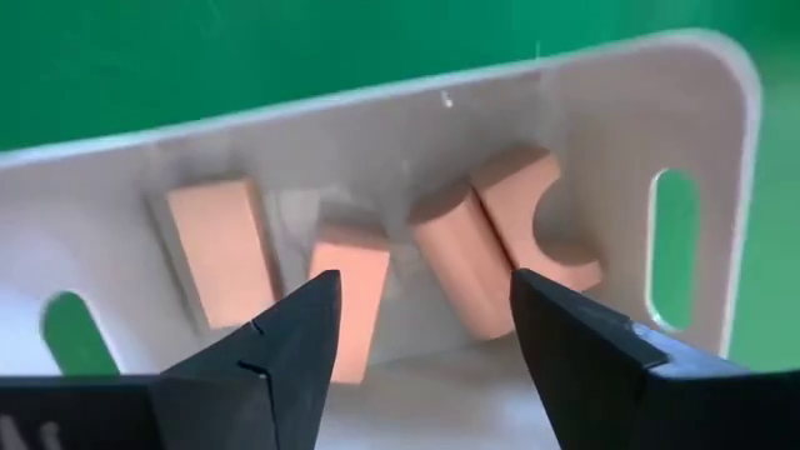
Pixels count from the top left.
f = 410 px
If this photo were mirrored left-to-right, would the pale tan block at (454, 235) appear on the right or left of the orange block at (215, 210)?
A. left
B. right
A
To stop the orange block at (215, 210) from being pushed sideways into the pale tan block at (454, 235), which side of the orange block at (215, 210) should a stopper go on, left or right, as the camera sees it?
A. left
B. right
B
